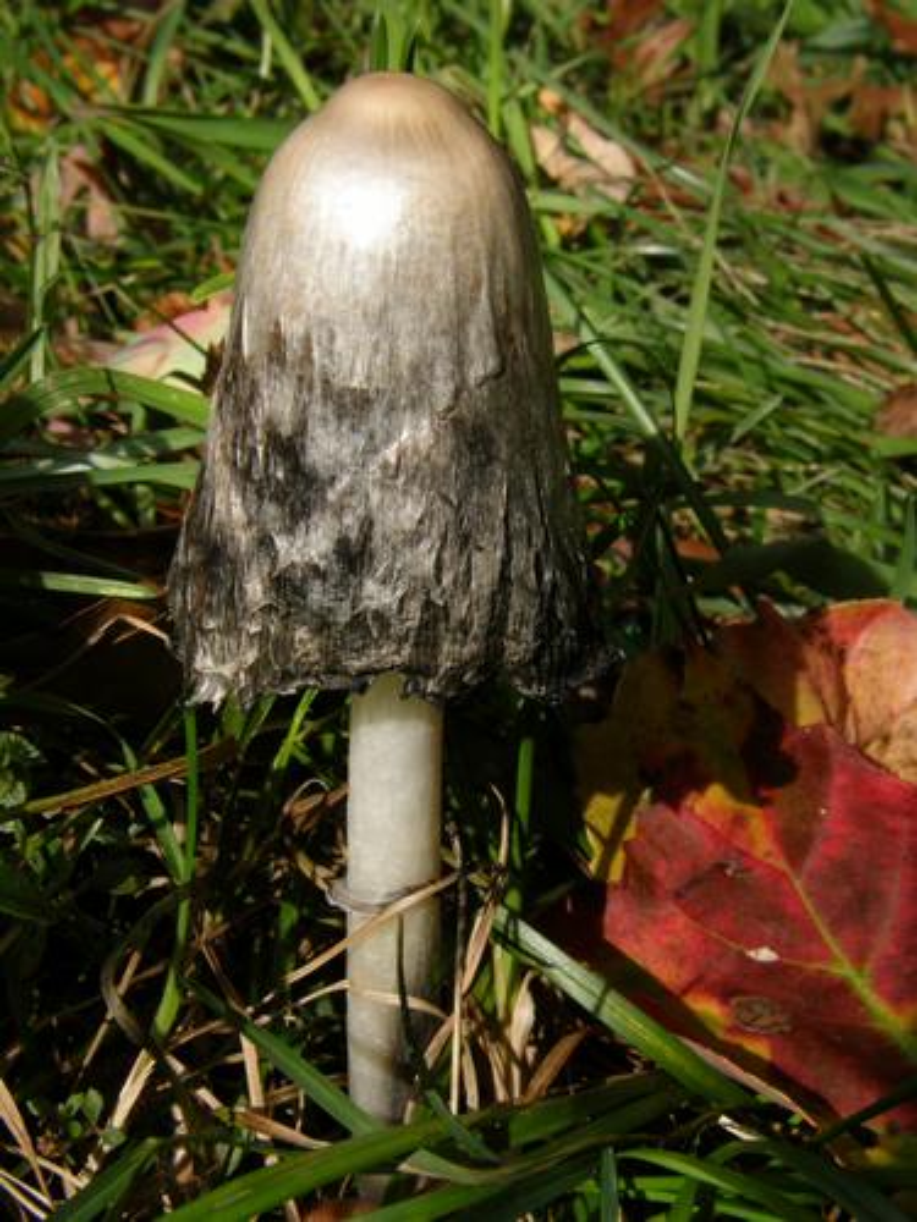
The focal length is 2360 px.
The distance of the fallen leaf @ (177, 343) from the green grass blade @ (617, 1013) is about 16.5 cm.
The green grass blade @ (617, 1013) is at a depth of 30.3 cm.
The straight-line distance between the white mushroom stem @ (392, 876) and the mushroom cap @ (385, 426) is 7.2 cm.
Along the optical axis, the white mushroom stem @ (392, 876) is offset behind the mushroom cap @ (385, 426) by 4.8 cm.
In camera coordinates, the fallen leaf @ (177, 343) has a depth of 41.5 cm.
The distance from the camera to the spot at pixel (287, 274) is 25.1 cm.
